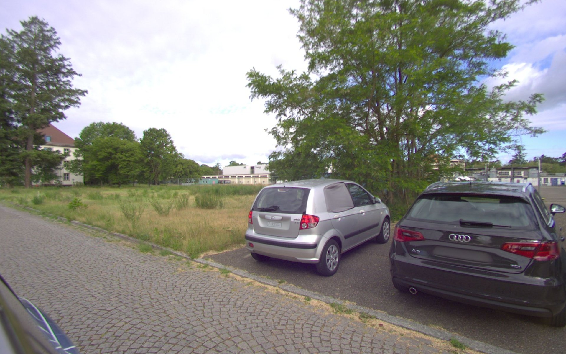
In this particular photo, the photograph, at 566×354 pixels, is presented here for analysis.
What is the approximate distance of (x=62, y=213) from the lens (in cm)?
1304

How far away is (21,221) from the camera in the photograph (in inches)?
459

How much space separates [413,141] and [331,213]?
1198 centimetres

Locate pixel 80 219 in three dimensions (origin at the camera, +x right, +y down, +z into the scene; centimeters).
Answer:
(-767, 161, 1138)

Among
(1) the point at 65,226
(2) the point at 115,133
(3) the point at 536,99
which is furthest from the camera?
(2) the point at 115,133

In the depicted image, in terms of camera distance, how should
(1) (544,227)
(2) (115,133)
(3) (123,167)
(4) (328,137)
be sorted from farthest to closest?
(2) (115,133) > (3) (123,167) > (4) (328,137) > (1) (544,227)

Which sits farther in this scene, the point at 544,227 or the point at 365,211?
the point at 365,211

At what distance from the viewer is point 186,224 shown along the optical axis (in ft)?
31.9

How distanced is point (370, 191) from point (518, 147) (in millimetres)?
11041

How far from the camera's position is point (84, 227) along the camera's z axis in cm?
1030

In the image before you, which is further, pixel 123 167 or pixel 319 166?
pixel 123 167

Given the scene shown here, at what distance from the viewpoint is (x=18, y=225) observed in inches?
399

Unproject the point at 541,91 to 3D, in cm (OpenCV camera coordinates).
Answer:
(774, -244, 866)

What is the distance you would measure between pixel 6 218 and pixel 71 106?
47.4 metres

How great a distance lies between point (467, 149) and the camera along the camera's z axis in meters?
10.9

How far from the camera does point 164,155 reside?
53.4 metres

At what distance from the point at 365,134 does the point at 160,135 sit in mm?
53385

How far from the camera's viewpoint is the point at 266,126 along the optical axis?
1233 cm

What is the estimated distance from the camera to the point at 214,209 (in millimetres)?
13752

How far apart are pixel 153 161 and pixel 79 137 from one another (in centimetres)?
3962

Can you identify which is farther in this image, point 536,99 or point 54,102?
point 54,102

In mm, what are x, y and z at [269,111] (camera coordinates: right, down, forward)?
(-275, -1943, 9160)

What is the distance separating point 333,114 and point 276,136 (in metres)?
3.51
